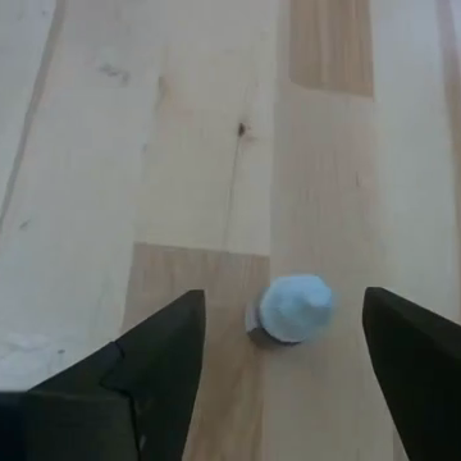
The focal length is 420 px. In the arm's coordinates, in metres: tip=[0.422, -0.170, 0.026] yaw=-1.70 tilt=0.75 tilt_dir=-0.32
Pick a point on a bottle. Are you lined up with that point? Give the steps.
Bottle: pixel (291, 307)
Spot straight below the gripper: (273, 321)
Offset right in the picture ≈ 0.006 m
Offset up in the picture ≈ 0.004 m
Picture right, in the arm's axes = (cos(yaw), sin(yaw)) = (cos(-1.70), sin(-1.70)) = (-0.129, -0.992)
Picture up, in the arm's axes = (-sin(yaw), cos(yaw)) = (0.992, -0.129)
Move = offset right × picture right + offset up × picture up = 0.006 × (-0.129, -0.992) + 0.004 × (0.992, -0.129) = (0.003, -0.006) m
New position = tip + move = (0.422, -0.170) + (0.003, -0.006) = (0.425, -0.176) m
Length of the move = √(0.003² + (-0.006)²) = 0.007 m
Lined up (within 0.02 m)? 0.007 < 0.02, so yes
